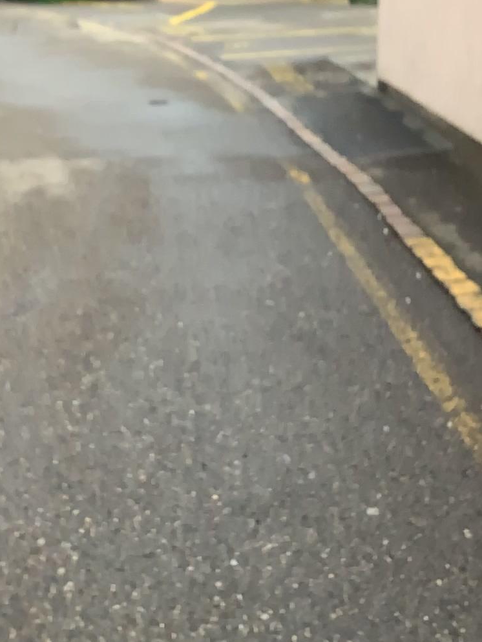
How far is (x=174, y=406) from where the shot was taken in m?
3.06

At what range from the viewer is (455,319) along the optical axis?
3763mm

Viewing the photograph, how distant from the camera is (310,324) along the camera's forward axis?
368cm

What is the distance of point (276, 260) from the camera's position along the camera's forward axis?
428cm

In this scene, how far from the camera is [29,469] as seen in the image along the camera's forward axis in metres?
2.72

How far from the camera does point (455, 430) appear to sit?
9.77 ft

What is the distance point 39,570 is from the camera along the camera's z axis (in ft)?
7.57

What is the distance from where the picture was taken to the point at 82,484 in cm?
266

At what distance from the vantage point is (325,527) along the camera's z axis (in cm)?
251
